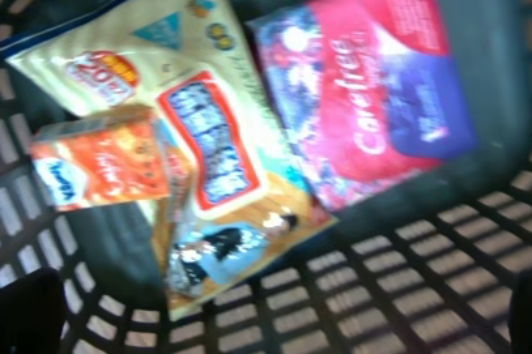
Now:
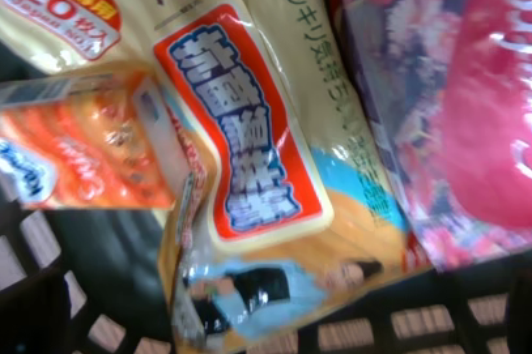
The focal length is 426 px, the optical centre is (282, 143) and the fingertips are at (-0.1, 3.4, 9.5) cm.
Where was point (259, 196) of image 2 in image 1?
[225, 177]
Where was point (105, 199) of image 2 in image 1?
[122, 194]
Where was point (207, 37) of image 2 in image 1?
[193, 88]
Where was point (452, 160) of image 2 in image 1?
[328, 145]
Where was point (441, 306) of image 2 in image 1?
[336, 250]
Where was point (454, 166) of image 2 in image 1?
[329, 149]
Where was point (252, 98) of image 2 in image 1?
[219, 121]
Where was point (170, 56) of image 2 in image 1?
[168, 101]
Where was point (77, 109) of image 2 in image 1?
[114, 133]
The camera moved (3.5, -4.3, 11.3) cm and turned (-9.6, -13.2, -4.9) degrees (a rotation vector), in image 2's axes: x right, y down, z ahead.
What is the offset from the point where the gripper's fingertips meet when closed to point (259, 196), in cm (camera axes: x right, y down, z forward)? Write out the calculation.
Match in image 1: (225, 177)
Lens distortion: small
Without the rotation = (225, 177) rotated by (9.6, 13.2, 4.9) degrees = (324, 104)
Disparity in y = 104 - 196 = -92 px
Pixels from centre = 104 - 143 = -39 px
Depth = (focal length * move down - pixels from centre * move ahead) / disparity = (426 * (-4.3) - (-39) * 11.3) / (-92) = (-1831.8 - (-440.7)) / (-92) = -1391.1 / (-92) = 15.1 cm
Right of the camera = (x - centre x) * depth / focal length = (259 - 282) * 15.1 / 426 = -0.8 cm
Down from the camera = (y - centre y) * depth / focal length = (196 - 143) * 15.1 / 426 = 1.9 cm
Offset = (right, down, depth) - fingertips = (-0.8, 1.9, 15.1) - (-0.1, 3.4, 9.5) = (-0.7, -1.5, 5.6) cm
Between the fingers? no
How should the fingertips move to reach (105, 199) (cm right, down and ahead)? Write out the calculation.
Match in image 1: (122, 194)
Lens distortion: small
Without the rotation = (122, 194) rotated by (9.6, 13.2, 4.9) degrees = (227, 112)
Disparity in x = 227 - 105 = 122 px
Pixels from centre = 227 - 282 = -55 px
Depth = (focal length * move right - pixels from centre * move ahead) / disparity = (426 * 3.5 - (-55) * 11.3) / 122 = (1491 - (-621.5)) / 122 = 2112.5 / 122 = 17.3 cm
Right of the camera = (x - centre x) * depth / focal length = (105 - 282) * 17.3 / 426 = -7.2 cm
Down from the camera = (y - centre y) * depth / focal length = (199 - 143) * 17.3 / 426 = 2.3 cm
Offset = (right, down, depth) - fingertips = (-7.2, 2.3, 17.3) - (-0.1, 3.4, 9.5) = (-7.1, -1.1, 7.8) cm
Between the fingers? no
